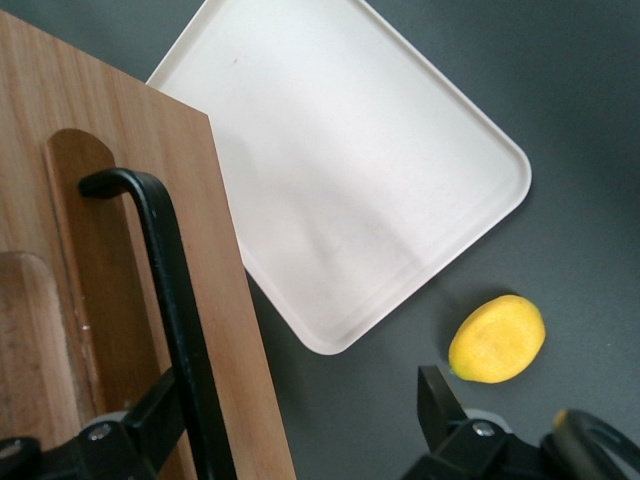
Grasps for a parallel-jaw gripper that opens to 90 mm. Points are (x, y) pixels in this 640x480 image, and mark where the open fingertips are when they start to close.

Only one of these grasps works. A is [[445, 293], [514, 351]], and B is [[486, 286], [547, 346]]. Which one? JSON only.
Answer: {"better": "B", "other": "finger_hits_object"}

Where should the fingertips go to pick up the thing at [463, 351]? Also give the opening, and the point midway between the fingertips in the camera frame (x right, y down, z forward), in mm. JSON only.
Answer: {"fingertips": [[458, 306], [528, 369]], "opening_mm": 75, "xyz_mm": [144, 83, 330]}

